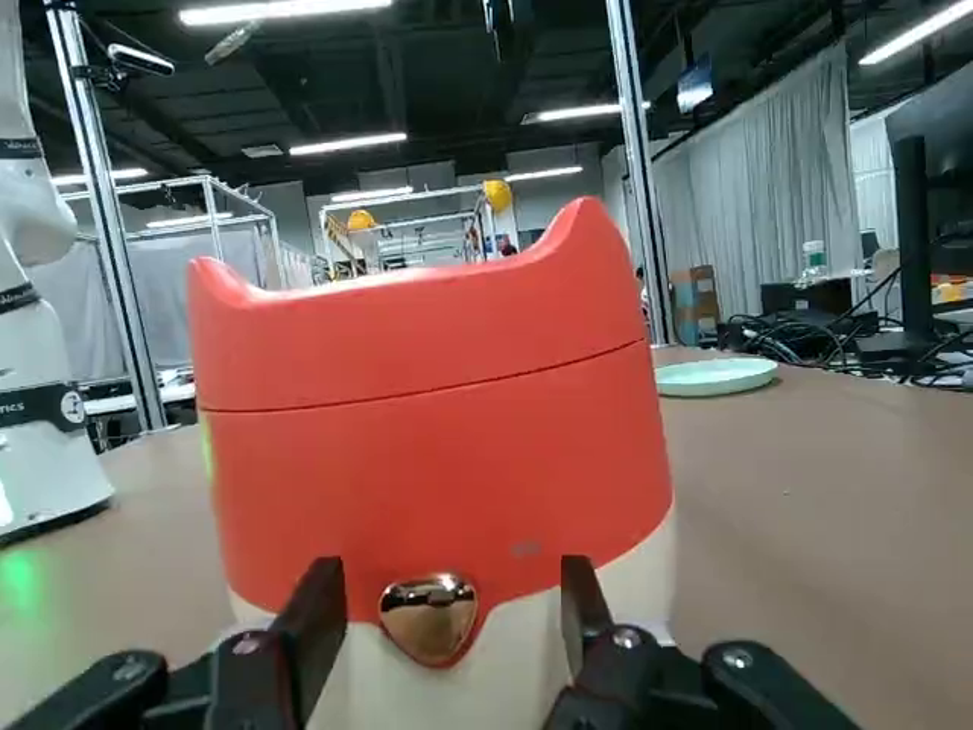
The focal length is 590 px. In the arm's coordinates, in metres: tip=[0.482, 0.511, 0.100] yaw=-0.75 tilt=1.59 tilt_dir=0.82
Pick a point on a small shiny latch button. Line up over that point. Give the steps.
Small shiny latch button: pixel (429, 615)
Spot straight below the gripper: (456, 573)
Offset right in the picture ≈ -0.008 m
Offset up in the picture ≈ -0.002 m
Picture right, in the arm's axes = (cos(yaw), sin(yaw)) = (cos(-0.75), sin(-0.75)) = (0.732, -0.682)
Picture up, in the arm's axes = (-sin(yaw), cos(yaw)) = (0.682, 0.732)
Move = offset right * picture right + offset up * picture up = -0.008 * (0.732, -0.682) + (-0.002) * (0.682, 0.732) = (-0.007, 0.004) m
Target = tip + move = (0.482, 0.511) + (-0.007, 0.004) = (0.475, 0.515) m
Distance to move = sqrt((-0.007)^2 + 0.004^2) = 0.008 m
Lined up already (within 0.02 m)? 0.008 < 0.02, so yes
